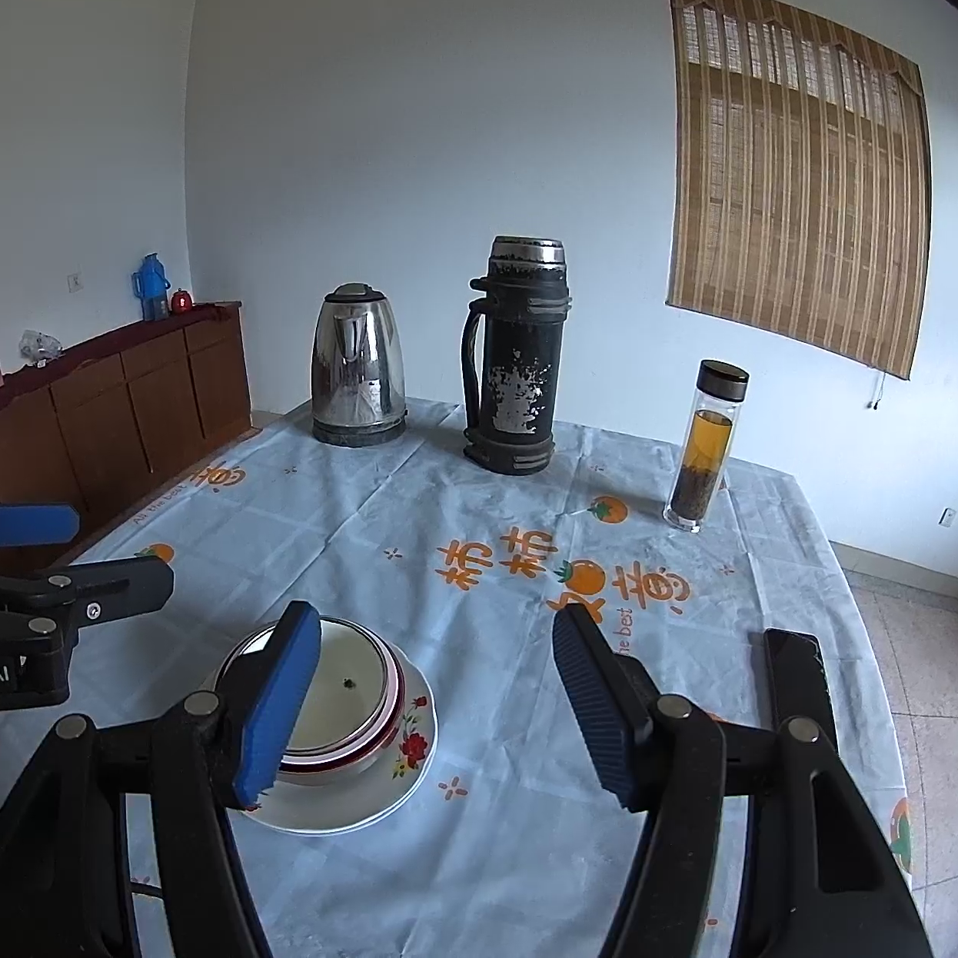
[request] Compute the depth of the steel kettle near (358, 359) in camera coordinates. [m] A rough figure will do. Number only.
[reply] 0.70
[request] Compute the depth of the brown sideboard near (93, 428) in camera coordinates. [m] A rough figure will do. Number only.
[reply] 1.69
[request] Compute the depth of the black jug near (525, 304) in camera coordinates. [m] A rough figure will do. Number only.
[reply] 0.55
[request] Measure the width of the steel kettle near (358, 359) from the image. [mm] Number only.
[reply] 147
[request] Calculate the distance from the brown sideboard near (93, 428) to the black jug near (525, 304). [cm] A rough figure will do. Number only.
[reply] 199
